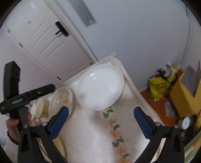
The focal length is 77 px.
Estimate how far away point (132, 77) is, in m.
0.55
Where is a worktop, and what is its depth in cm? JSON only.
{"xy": [95, 137], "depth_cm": 18.8}
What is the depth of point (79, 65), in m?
1.25
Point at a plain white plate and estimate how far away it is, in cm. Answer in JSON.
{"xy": [100, 86], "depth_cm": 26.7}
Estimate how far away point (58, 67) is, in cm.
114.6
